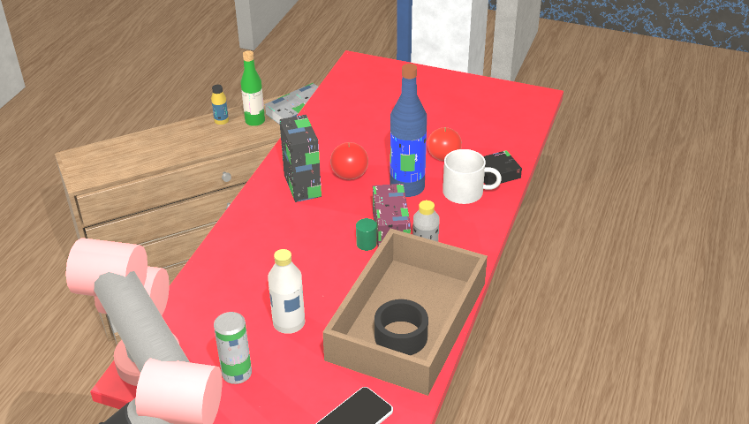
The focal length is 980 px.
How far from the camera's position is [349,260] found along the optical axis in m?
1.952

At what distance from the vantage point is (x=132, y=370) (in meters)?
1.691

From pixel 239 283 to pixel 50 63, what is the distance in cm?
280.7

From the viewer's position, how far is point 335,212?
6.775 feet

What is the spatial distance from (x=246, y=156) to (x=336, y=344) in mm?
1236

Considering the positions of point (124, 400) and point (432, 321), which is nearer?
point (124, 400)

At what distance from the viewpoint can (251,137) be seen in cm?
286.4

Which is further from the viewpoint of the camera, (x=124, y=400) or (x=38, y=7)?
(x=38, y=7)

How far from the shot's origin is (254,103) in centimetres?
285.8

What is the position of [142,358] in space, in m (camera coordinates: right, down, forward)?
(-0.330, 0.208, 1.387)

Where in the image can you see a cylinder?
[366,234]

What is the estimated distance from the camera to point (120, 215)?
277.2 centimetres

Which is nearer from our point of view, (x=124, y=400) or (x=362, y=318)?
(x=124, y=400)

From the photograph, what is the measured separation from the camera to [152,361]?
1.368 metres

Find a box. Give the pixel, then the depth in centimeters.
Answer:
(389, 209), 195.4 centimeters

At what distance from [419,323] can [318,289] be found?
22.1cm

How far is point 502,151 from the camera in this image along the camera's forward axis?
85.68 inches

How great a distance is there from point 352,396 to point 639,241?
197.6 cm

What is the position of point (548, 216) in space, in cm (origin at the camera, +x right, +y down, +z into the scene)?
(62.5, 1.7, 349.6)
